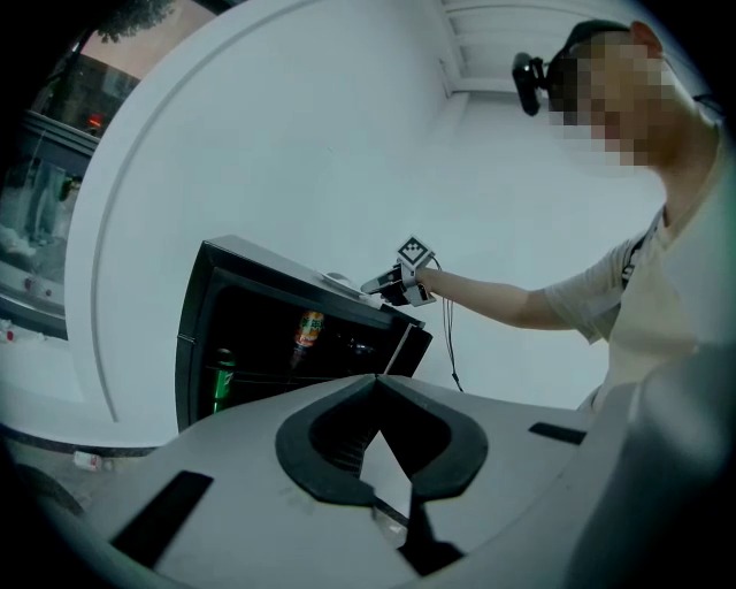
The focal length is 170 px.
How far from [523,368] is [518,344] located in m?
0.09

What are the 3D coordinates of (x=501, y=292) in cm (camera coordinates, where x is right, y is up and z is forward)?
(29.7, -0.3, 33.8)

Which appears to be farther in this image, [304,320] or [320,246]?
[320,246]

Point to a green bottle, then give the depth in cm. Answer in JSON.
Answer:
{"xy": [220, 380], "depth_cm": 29.8}

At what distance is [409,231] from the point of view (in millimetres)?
805

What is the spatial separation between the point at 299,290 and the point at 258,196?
0.42m

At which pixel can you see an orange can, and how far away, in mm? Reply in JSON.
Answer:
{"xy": [308, 328], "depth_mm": 391}

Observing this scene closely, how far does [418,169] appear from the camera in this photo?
843 mm

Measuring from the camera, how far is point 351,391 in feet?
0.28

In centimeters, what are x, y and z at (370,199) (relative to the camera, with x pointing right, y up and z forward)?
(0.2, 40.1, 70.4)

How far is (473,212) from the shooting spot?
66.9cm

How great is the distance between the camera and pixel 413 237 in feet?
1.28

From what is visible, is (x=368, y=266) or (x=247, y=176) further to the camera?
(x=368, y=266)

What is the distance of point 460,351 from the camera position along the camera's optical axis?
0.59m

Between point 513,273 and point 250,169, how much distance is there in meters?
0.94

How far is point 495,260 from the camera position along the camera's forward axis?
0.59 metres

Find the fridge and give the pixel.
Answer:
[230,334]

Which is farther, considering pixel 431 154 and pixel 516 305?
pixel 431 154

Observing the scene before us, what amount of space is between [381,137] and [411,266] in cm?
67.7

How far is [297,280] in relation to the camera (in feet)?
0.66
